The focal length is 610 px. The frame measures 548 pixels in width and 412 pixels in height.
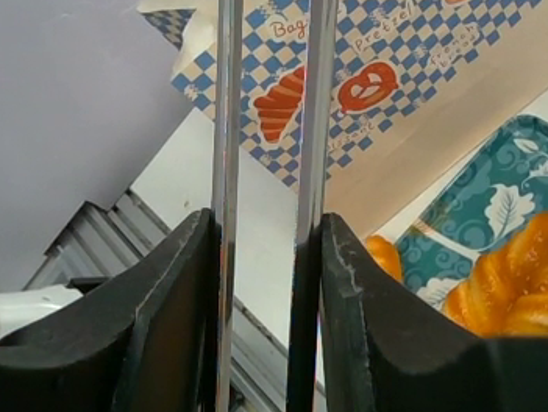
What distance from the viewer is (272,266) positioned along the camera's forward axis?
67.3 cm

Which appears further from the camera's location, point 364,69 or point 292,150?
point 292,150

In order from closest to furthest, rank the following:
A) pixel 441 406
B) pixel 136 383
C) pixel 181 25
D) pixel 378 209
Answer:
pixel 441 406 → pixel 136 383 → pixel 181 25 → pixel 378 209

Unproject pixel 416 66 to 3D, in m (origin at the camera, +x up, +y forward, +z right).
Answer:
(0.114, 0.490, 0.116)

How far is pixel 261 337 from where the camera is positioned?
651mm

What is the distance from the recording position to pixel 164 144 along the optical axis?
868 mm

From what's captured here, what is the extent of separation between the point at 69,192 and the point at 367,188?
0.49 meters

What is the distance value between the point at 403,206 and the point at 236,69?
1.532ft

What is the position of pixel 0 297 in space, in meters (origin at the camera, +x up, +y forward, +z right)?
(-0.076, 0.528, -0.231)

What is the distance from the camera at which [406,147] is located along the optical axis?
0.55 metres

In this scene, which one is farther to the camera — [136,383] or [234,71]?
[234,71]

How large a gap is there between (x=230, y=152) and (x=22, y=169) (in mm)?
731

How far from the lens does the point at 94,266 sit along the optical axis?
839 mm

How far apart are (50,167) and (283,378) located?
437 millimetres

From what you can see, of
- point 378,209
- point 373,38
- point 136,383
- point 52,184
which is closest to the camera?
point 136,383

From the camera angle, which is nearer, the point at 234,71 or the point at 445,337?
the point at 445,337

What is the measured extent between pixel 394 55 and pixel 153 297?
16.40 inches

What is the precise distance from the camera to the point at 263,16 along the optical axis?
0.41 meters

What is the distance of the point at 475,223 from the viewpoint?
1.830ft

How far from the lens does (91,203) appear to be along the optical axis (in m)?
0.89

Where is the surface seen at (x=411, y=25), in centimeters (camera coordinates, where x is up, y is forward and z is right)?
(13.9, 46.0, 10.6)

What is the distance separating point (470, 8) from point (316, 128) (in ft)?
1.25

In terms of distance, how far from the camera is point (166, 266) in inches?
4.23
